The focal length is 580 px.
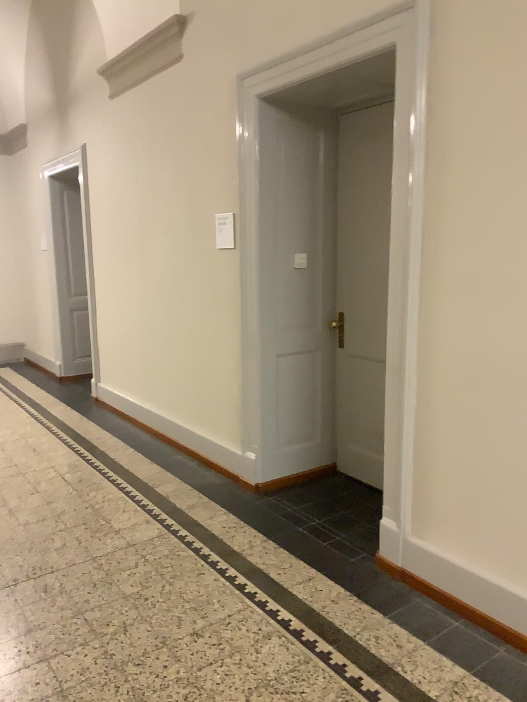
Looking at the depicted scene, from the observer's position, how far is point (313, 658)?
218 cm

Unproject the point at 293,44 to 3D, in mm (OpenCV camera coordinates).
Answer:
(161, -1541, 3006)

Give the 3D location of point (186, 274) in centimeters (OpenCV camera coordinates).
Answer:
(-54, -50, 419)

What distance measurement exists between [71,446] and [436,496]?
2942 mm

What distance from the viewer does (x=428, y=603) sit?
97.8 inches

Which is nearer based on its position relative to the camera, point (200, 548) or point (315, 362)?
point (200, 548)

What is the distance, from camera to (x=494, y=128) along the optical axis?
2139 millimetres

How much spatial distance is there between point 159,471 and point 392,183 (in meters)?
2.47

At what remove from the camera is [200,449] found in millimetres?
4191

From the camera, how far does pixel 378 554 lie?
9.16 ft

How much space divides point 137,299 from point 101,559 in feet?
8.30

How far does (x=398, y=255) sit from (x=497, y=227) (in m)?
0.47

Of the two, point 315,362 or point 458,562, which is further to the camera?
point 315,362

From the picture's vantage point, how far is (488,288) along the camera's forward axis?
7.31ft

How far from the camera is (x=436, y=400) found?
249 cm

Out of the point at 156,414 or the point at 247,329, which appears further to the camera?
the point at 156,414

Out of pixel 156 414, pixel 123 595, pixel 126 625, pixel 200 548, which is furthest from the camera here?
pixel 156 414

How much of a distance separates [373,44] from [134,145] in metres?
2.67

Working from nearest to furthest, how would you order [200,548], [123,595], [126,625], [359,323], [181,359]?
1. [126,625]
2. [123,595]
3. [200,548]
4. [359,323]
5. [181,359]

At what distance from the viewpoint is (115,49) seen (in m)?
4.79

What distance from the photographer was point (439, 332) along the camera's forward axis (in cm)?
245

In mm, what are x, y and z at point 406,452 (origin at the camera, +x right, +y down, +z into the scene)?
(648, 492, 2633)

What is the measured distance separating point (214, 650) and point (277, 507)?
4.12 feet
